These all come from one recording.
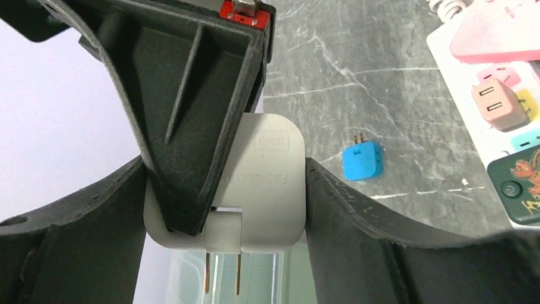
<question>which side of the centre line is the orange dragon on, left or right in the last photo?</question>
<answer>right</answer>
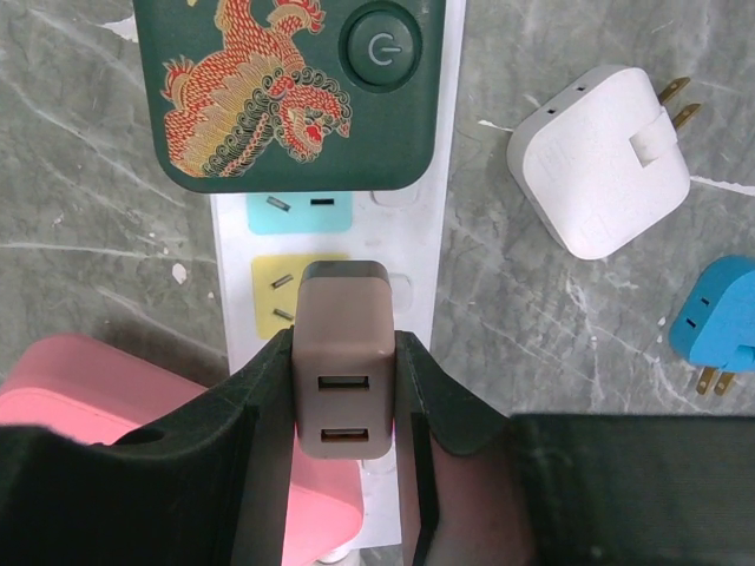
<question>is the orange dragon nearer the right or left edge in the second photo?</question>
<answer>left</answer>
